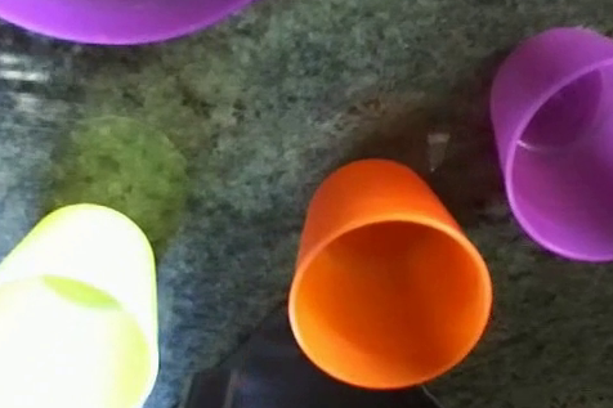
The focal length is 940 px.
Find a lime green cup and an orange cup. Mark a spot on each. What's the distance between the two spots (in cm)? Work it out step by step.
Lime green cup: at (59, 319), depth ≈ 44.0 cm
Orange cup: at (390, 281), depth ≈ 41.0 cm
Offset across the image ≈ 15.2 cm
Depth offset = 44.0 - 41.0 = 3.0 cm
Straight-line distance = √(offset across the image² + depth offset²) = √(15.2² + 3.0²) = 15.5 cm
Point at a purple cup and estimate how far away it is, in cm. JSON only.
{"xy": [608, 126], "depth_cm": 39.9}
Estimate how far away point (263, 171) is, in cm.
41.9
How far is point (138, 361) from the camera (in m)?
0.390
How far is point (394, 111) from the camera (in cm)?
40.7
